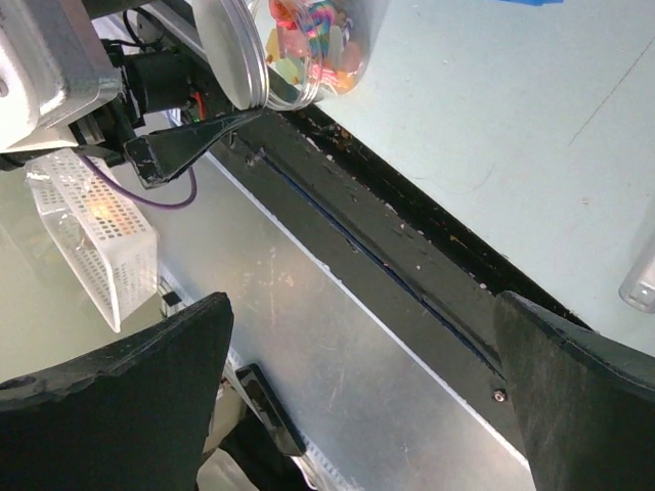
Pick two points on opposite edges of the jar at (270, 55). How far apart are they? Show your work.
Physical size ≈ 11.9 cm
Edge pixels: (207, 55), (369, 55)
Size in the image = 369 − 207 = 162 px
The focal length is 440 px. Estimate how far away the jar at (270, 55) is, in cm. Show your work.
Distance from the camera = focal length × physical size ÷ size in the image = 440 × 11.9 ÷ 162 = 32.3 cm
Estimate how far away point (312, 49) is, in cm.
32.6
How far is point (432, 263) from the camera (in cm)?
37.2
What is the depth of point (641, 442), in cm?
6.8
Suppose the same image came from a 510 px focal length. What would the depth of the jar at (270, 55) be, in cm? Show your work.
Distance from the camera = focal length × physical size ÷ size in the image = 510 × 11.9 ÷ 162 = 37.5 cm
